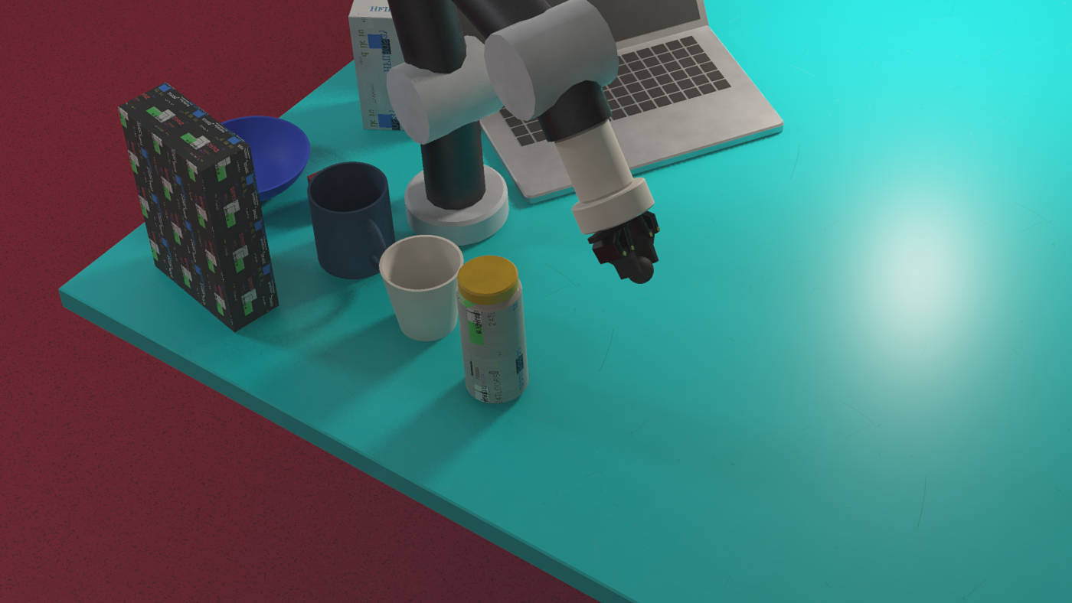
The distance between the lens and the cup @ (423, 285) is 2.21 meters.
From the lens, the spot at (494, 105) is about 2.20 meters away.
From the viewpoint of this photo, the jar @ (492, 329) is 2.03 meters away.
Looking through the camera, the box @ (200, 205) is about 2.10 meters away.
